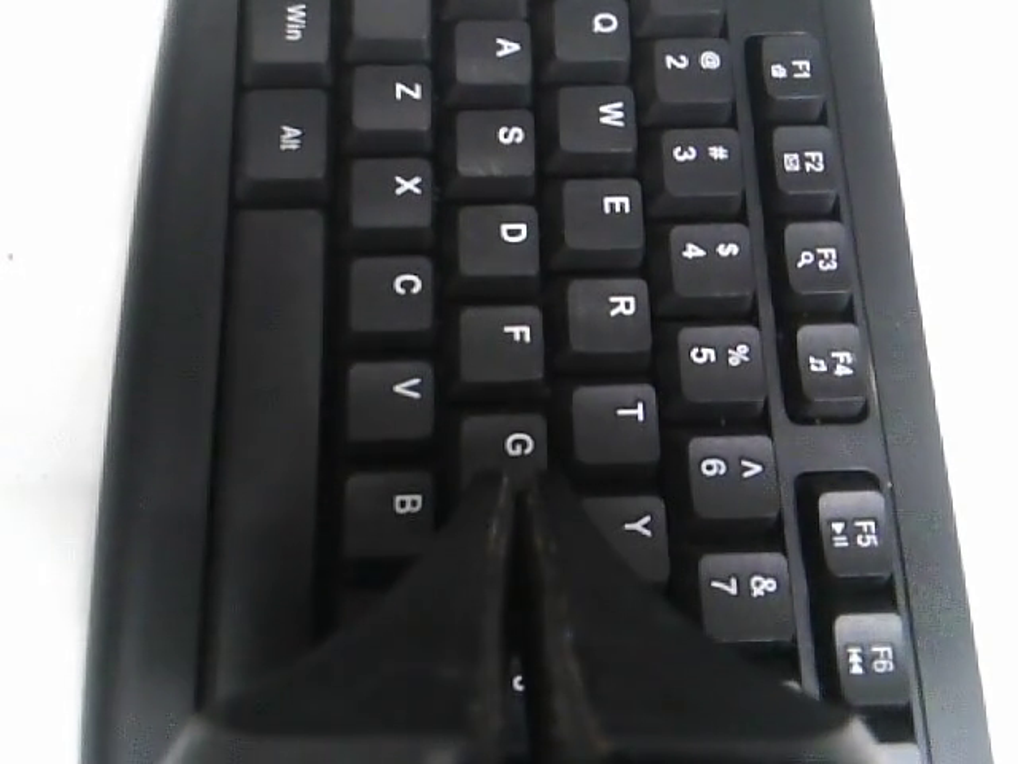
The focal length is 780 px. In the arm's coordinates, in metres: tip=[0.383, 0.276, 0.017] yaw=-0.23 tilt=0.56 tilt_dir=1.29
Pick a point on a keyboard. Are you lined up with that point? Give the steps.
Keyboard: at (589, 239)
Going straight down, the gripper lands at: (515, 566)
Offset right in the image: about 0.012 m
Offset up in the image: about 0.056 m
Image right, in the arm's axes = (cos(yaw), sin(yaw)) = (cos(-0.23), sin(-0.23)) = (0.974, -0.228)
Image up, in the arm's axes = (-sin(yaw), cos(yaw)) = (0.228, 0.974)
Move = offset right * image right + offset up * image up = 0.012 * (0.974, -0.228) + 0.056 * (0.228, 0.974) = (0.024, 0.052) m
New position = tip + move = (0.383, 0.276) + (0.024, 0.052) = (0.407, 0.328) m
Length of the move = sqrt(0.024^2 + 0.052^2) = 0.057 m
Lined up (within 0.02 m)? 0.057 >= 0.02, so no
